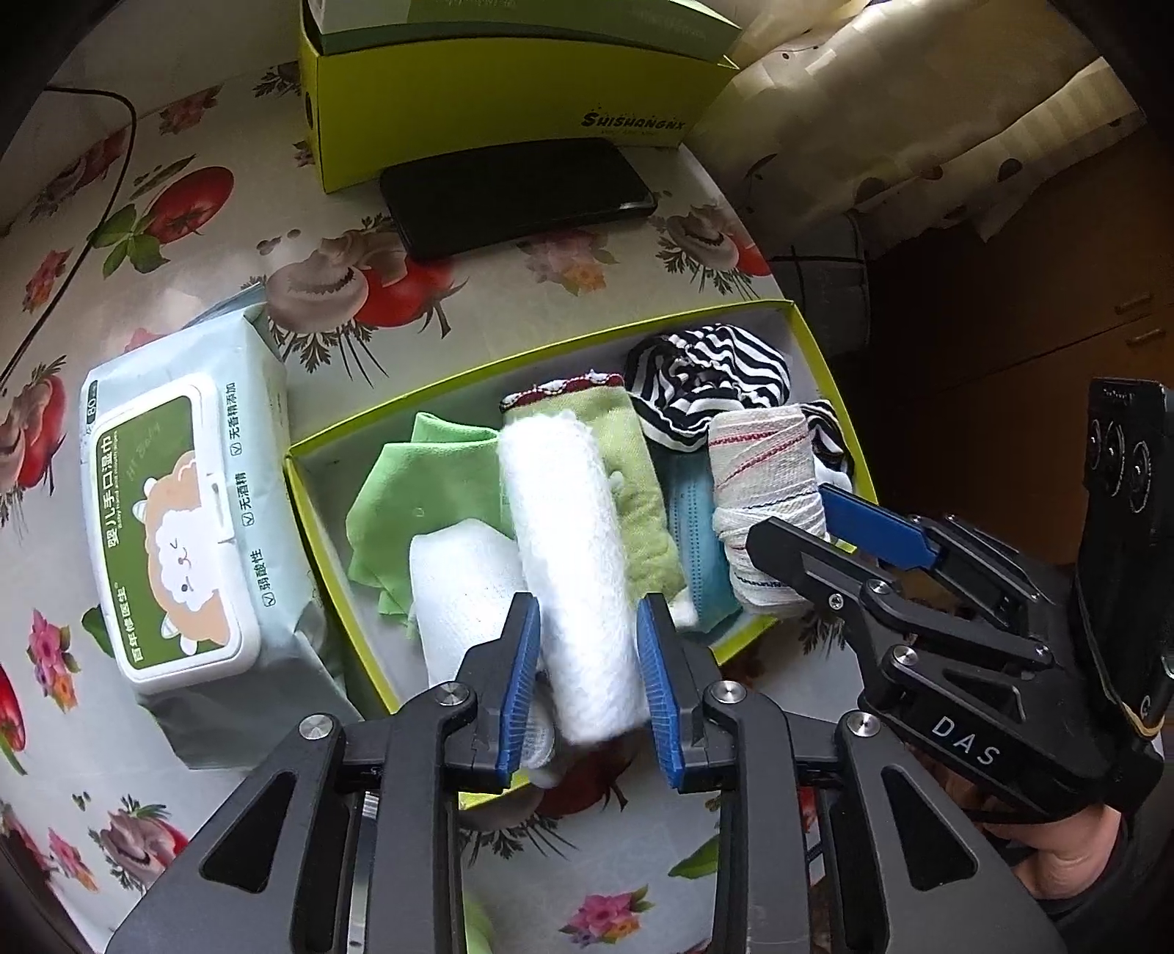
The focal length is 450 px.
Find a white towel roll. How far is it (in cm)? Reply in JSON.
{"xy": [552, 468], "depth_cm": 13.6}
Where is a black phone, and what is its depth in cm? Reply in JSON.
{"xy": [467, 200], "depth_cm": 20.4}
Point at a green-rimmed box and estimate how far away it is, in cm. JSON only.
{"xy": [328, 465], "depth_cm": 15.3}
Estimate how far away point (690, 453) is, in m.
0.198
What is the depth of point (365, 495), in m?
0.153
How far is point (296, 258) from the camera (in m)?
0.176
